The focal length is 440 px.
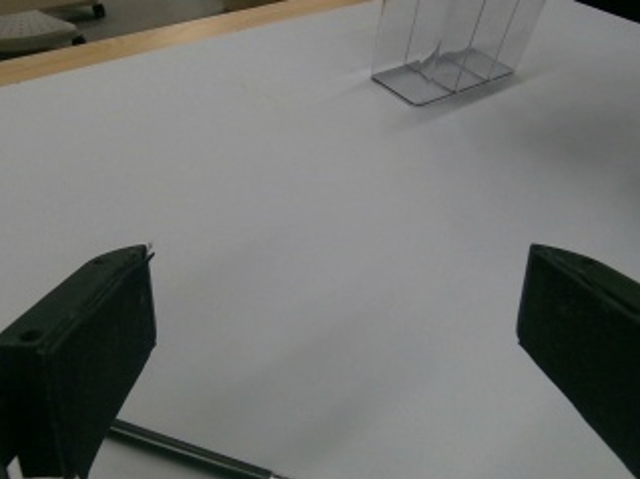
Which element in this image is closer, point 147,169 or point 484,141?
point 147,169

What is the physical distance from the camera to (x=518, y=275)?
0.236 m

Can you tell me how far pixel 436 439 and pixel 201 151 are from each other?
21.8 cm

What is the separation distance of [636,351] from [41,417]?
90 mm

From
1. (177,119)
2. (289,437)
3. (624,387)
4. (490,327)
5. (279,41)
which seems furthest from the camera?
(279,41)

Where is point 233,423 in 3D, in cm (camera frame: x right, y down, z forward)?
(-3.4, 7.3, 16.9)

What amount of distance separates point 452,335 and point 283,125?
189 mm

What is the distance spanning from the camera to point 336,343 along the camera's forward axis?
0.198m

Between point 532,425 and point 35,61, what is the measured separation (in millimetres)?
484

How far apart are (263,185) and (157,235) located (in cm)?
7.2

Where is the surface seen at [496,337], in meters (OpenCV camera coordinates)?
(0.082, 0.046, 0.208)

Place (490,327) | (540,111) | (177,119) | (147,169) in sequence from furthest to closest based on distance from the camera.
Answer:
(540,111) → (177,119) → (147,169) → (490,327)

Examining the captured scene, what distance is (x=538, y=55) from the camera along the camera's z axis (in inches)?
16.97

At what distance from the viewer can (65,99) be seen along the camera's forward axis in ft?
1.041

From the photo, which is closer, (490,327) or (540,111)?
(490,327)

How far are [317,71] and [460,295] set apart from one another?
24.3 cm

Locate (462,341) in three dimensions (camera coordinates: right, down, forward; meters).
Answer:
(0.065, 0.047, 0.205)

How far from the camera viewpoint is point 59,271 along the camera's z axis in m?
0.209

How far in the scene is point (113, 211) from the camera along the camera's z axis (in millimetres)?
242

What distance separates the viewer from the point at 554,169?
0.998 feet

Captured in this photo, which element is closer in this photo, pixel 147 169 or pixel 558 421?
pixel 558 421

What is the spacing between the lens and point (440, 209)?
266mm

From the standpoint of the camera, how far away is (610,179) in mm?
301
